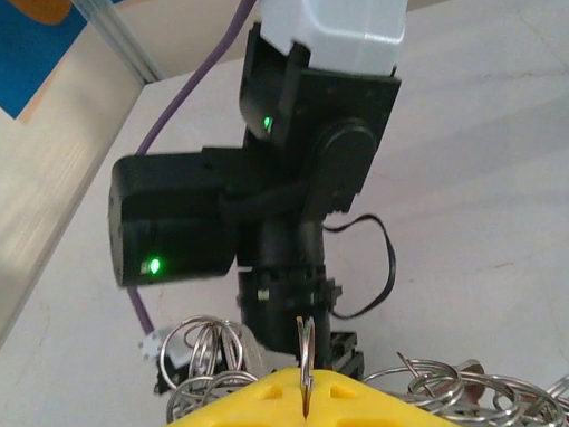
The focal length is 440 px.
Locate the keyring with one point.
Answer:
[304,357]

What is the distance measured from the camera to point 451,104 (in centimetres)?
48.8

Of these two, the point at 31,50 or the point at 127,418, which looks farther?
the point at 31,50

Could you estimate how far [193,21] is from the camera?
0.790 m

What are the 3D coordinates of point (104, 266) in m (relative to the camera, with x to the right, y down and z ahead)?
(-0.231, 0.068, 0.569)

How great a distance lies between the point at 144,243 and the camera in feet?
0.714

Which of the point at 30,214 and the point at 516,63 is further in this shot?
the point at 30,214

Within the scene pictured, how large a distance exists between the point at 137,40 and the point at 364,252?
65.6 cm

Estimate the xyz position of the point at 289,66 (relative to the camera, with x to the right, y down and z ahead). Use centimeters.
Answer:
(0.2, -6.6, 20.0)

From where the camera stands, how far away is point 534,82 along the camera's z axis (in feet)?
1.502

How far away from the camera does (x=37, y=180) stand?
666 mm

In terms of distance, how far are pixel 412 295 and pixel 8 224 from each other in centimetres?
55.5

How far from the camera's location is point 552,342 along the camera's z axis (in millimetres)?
303

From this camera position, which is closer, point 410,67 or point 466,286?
point 466,286

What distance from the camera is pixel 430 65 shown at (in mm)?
543

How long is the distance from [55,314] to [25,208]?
0.605 feet

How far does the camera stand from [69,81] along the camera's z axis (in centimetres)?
73.9

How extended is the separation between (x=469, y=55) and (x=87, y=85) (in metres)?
0.611
